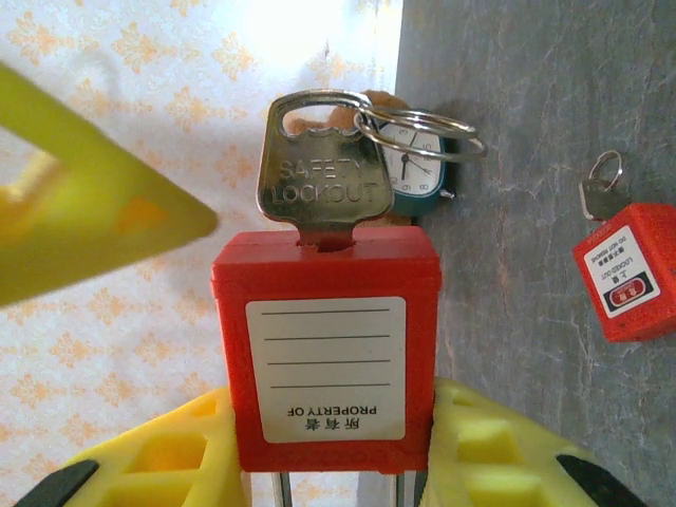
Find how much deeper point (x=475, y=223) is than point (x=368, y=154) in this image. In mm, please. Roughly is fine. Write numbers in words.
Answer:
two hundred fifty-eight millimetres
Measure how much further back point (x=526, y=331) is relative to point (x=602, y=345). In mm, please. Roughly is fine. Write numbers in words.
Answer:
sixty-one millimetres
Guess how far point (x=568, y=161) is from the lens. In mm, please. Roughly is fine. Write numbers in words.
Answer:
two hundred twenty-seven millimetres
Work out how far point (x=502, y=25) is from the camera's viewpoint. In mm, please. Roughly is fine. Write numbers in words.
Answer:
two hundred ninety-eight millimetres
